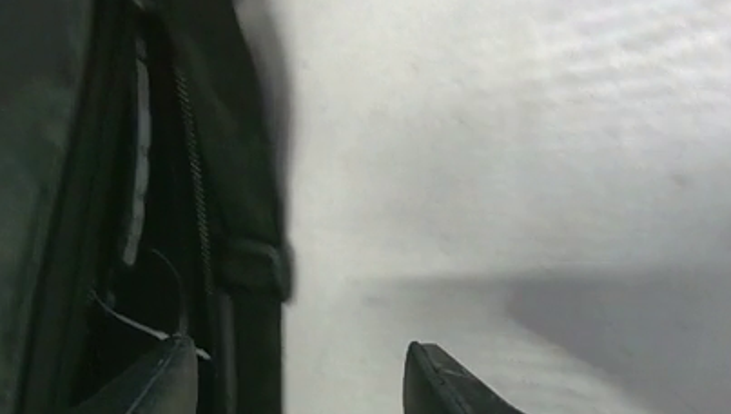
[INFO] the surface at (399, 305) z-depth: 17 cm.
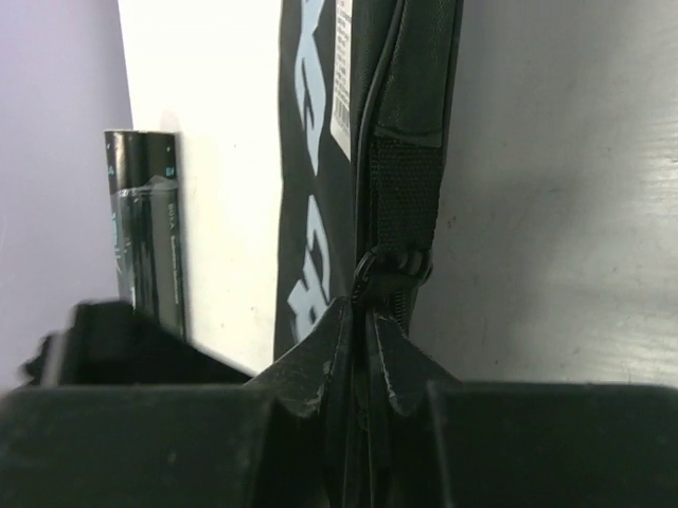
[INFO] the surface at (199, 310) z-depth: 51 cm.
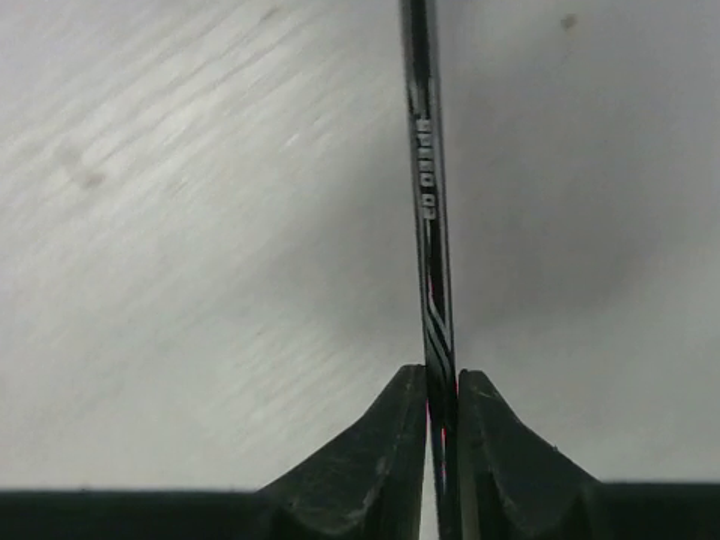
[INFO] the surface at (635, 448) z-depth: 18 cm.
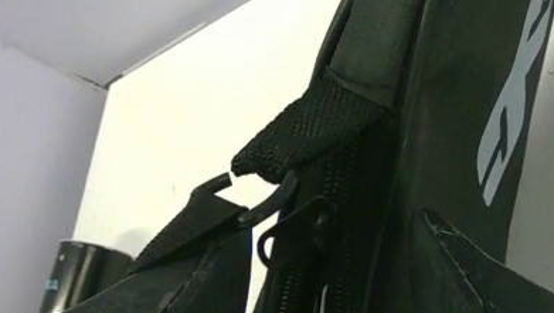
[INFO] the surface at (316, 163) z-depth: 13 cm.
